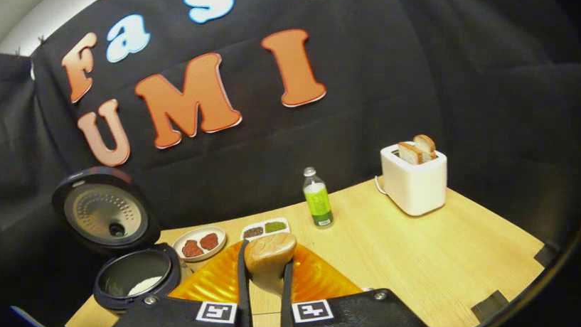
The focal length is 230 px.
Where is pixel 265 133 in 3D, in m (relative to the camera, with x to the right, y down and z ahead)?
(-0.088, -0.119, 0.797)

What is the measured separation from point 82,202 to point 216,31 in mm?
747

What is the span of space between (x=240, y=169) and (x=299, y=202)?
0.912ft

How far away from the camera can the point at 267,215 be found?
83.8cm

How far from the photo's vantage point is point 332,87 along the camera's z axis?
75.8 centimetres

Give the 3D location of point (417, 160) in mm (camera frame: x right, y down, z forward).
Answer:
(310, 0, 495)

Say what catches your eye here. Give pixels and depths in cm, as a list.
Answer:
- small green bottle (318,200): 61.1 cm
- light wooden spoon (267,259): 11.1 cm
- pale wooden table (431,262): 36.5 cm
- inner pot (139,283): 40.3 cm

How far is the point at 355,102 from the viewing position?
0.78 m

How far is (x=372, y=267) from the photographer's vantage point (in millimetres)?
429

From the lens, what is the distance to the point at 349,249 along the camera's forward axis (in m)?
0.52

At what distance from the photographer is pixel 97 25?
54.8 cm

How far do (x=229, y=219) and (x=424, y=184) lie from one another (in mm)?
748

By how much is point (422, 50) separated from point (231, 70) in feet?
2.58

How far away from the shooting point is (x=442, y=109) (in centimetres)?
75.0

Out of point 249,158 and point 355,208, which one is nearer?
point 355,208

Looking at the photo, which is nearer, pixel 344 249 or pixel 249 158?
pixel 344 249

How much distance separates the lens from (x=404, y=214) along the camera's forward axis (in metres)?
0.57
